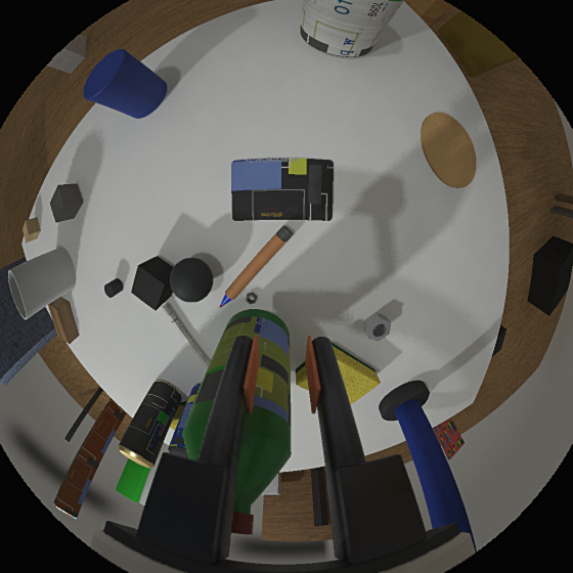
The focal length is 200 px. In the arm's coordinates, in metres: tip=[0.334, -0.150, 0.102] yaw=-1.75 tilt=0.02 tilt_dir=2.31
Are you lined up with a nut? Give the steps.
Nut: at (251, 301)
Where the gripper would land: (283, 299)
Gap right in the picture ≈ -0.031 m
Gap up in the picture ≈ -0.002 m
Picture right, in the arm's axes = (cos(yaw), sin(yaw)) = (cos(-1.75), sin(-1.75)) = (-0.178, -0.984)
Picture up, in the arm's axes = (-sin(yaw), cos(yaw)) = (0.984, -0.178)
Move = gap right · picture right + gap up · picture up = -0.031 · (-0.178, -0.984) + (-0.002) · (0.984, -0.178) = (0.004, 0.031) m
Goal = tip + move = (0.334, -0.150) + (0.004, 0.031) = (0.338, -0.119) m
Distance to move = √(0.004² + 0.031²) = 0.031 m
Lined up (within 0.02 m)? 0.031 ≥ 0.02, so no
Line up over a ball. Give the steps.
Ball: at (191, 279)
Where the gripper would land: (283, 299)
Gap right in the picture ≈ -0.073 m
Gap up in the picture ≈ 0.033 m
Picture right, in the arm's axes = (cos(yaw), sin(yaw)) = (cos(-1.75), sin(-1.75)) = (-0.178, -0.984)
Picture up, in the arm's axes = (-sin(yaw), cos(yaw)) = (0.984, -0.178)
Move = gap right · picture right + gap up · picture up = -0.073 · (-0.178, -0.984) + 0.033 · (0.984, -0.178) = (0.045, 0.066) m
Goal = tip + move = (0.334, -0.150) + (0.045, 0.066) = (0.379, -0.084) m
Distance to move = √(0.045² + 0.066²) = 0.080 m
Already lined up (within 0.02 m)? 0.080 ≥ 0.02, so no
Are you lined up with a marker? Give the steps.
Marker: at (257, 264)
Where the gripper would land: (283, 299)
Gap right in the picture ≈ -0.023 m
Gap up in the picture ≈ 0.037 m
Picture right, in the arm's axes = (cos(yaw), sin(yaw)) = (cos(-1.75), sin(-1.75)) = (-0.178, -0.984)
Picture up, in the arm's axes = (-sin(yaw), cos(yaw)) = (0.984, -0.178)
Move = gap right · picture right + gap up · picture up = -0.023 · (-0.178, -0.984) + 0.037 · (0.984, -0.178) = (0.041, 0.016) m
Goal = tip + move = (0.334, -0.150) + (0.041, 0.016) = (0.375, -0.134) m
Distance to move = √(0.041² + 0.016²) = 0.044 m
Lined up (within 0.02 m)? 0.044 ≥ 0.02, so no
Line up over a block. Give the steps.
Block: at (152, 282)
Where the gripper would land: (283, 299)
Gap right in the picture ≈ -0.117 m
Gap up in the picture ≈ 0.028 m
Picture right, in the arm's axes = (cos(yaw), sin(yaw)) = (cos(-1.75), sin(-1.75)) = (-0.178, -0.984)
Picture up, in the arm's axes = (-sin(yaw), cos(yaw)) = (0.984, -0.178)
Move = gap right · picture right + gap up · picture up = -0.117 · (-0.178, -0.984) + 0.028 · (0.984, -0.178) = (0.048, 0.110) m
Goal = tip + move = (0.334, -0.150) + (0.048, 0.110) = (0.382, -0.040) m
Distance to move = √(0.048² + 0.110²) = 0.120 m
Already lined up (within 0.02 m)? 0.120 ≥ 0.02, so no
